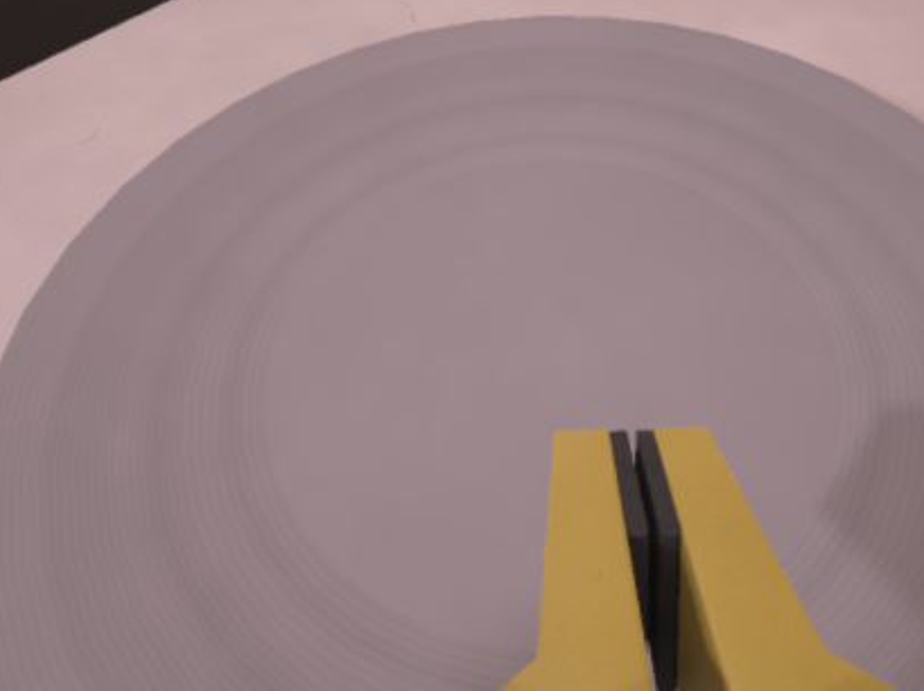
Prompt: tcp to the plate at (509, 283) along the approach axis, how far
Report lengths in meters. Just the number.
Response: 0.10

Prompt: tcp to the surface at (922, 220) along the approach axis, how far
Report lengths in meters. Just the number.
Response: 0.10

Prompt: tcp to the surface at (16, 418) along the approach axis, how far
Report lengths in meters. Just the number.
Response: 0.05

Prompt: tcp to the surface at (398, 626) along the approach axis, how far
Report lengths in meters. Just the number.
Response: 0.03

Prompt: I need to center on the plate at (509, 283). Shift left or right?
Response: left

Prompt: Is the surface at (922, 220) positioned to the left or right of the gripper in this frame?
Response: right

